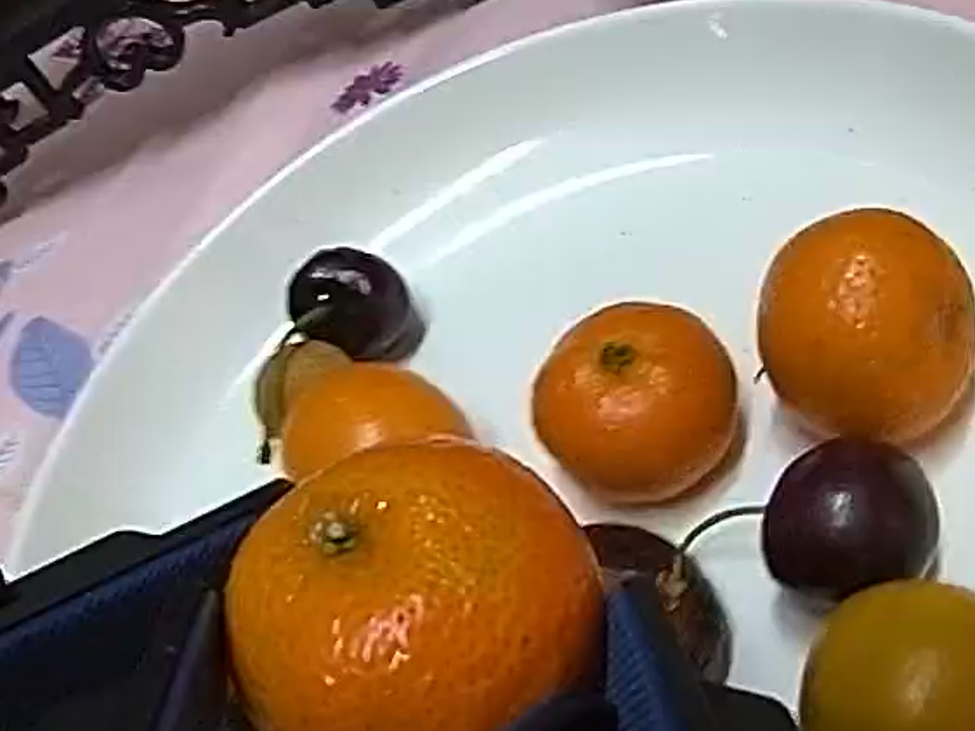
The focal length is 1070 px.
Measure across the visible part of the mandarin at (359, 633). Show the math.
Physical size ≈ 4.3 cm
Edges: (246, 709), (559, 502)
Apparent size = sqrt((559 - 246)^2 + (709 - 502)^2) = 375 px
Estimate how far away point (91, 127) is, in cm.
45.1
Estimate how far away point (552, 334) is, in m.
0.242
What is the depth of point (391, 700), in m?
0.107
